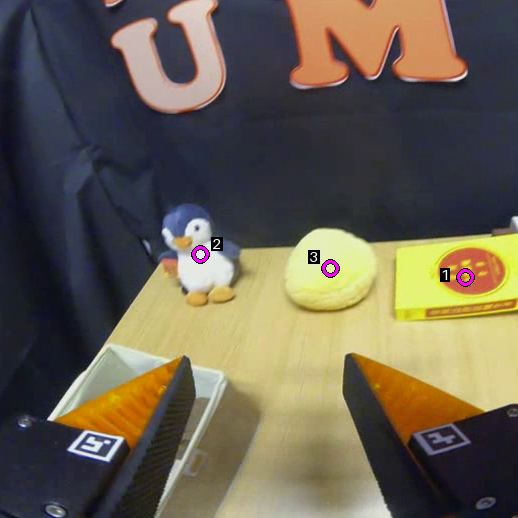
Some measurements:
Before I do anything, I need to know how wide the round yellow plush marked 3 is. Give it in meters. About 0.159 m, judging by the image.
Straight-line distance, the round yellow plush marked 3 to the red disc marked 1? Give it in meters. About 0.240 m.
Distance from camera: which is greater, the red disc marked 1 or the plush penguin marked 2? Farther: the plush penguin
